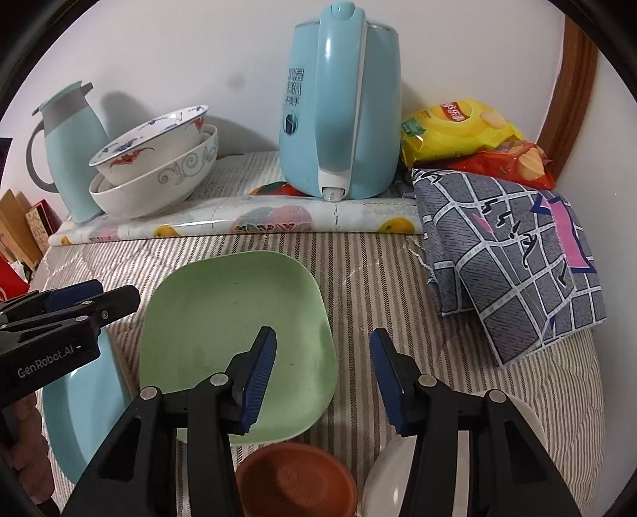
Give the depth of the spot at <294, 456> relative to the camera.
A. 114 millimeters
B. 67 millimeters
A
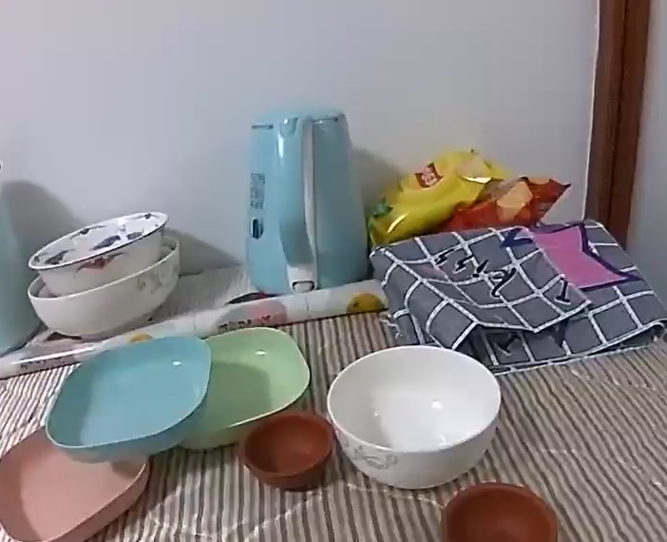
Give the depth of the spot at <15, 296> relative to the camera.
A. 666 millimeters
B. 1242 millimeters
A
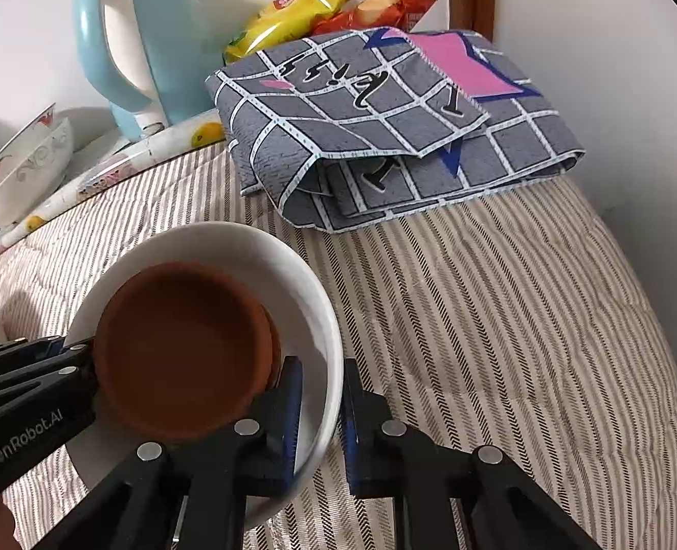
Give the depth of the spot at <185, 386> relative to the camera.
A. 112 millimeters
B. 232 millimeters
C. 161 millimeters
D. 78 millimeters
A
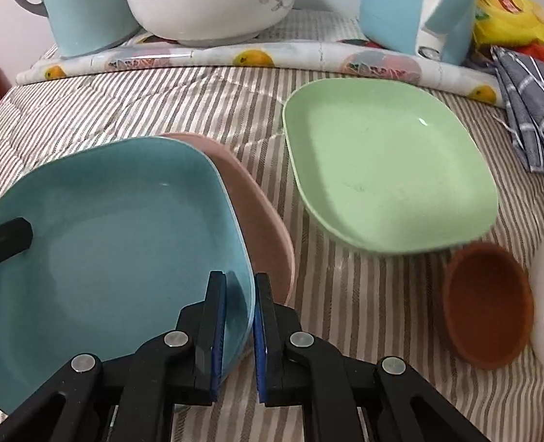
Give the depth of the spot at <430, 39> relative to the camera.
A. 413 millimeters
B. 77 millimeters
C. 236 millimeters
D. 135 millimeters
C
